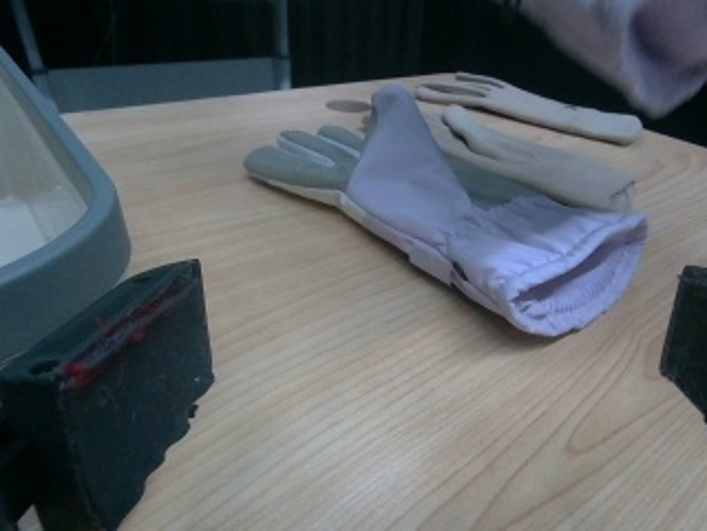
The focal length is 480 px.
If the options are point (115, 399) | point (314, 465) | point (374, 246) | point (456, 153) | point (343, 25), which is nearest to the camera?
point (115, 399)

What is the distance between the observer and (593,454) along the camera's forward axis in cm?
15.9

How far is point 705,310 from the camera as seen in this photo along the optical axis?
74mm

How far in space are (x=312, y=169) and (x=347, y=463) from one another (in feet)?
0.655

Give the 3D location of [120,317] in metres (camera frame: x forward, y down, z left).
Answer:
(0.070, 0.007, 0.032)

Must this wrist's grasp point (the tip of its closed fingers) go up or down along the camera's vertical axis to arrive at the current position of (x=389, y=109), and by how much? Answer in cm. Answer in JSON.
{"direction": "up", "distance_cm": 10.1}

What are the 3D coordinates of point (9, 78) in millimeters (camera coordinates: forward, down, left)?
(202, -75, 137)

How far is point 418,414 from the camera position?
0.173m

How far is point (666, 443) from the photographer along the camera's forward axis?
16.3cm

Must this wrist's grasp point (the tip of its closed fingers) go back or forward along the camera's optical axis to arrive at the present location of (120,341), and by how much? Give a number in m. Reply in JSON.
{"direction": "back", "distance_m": 0.047}

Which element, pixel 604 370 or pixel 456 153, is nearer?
pixel 604 370

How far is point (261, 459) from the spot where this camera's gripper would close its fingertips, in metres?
0.085

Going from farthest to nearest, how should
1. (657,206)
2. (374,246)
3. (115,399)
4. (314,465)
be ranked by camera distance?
(657,206) → (374,246) → (314,465) → (115,399)

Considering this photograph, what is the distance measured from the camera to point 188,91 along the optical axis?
5.492ft

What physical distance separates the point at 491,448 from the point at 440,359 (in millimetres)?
44

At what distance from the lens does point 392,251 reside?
268mm

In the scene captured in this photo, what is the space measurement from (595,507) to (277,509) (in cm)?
9.8

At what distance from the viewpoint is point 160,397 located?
0.075 meters

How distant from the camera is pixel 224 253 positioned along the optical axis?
26.0 centimetres

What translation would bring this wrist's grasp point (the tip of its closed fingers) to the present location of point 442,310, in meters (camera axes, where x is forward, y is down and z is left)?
(0.112, 0.014, -0.024)

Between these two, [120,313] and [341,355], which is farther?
[341,355]

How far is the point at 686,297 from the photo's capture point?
78 millimetres

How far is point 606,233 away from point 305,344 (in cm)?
14.1

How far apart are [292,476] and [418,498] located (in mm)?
40

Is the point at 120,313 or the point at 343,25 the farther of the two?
the point at 343,25

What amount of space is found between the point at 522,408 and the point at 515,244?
0.070 m

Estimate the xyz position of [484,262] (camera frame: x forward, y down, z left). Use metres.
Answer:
(0.201, -0.001, -0.056)
